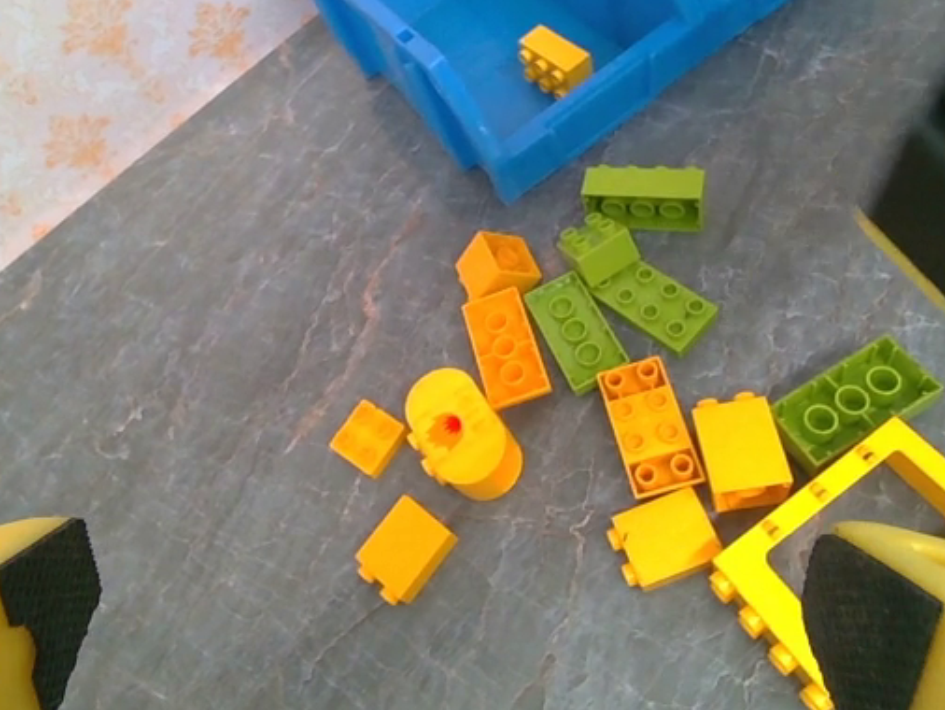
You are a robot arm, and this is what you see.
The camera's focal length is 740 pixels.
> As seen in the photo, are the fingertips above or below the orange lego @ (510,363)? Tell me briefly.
In the photo, the fingertips are below the orange lego @ (510,363).
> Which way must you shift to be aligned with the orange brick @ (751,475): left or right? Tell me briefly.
Easy: right.
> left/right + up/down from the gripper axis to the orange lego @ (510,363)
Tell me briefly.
It's 3.1cm right and 12.9cm down.
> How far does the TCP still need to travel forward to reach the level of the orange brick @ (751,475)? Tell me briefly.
Approx. 17.1cm.
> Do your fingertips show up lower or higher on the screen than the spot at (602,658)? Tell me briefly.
The fingertips are higher in the photo.
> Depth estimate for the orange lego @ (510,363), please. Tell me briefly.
Somewhere near 37.6cm.
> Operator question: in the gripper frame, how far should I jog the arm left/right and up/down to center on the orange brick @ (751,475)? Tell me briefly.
Move the gripper 12.5cm right and 13.3cm down.
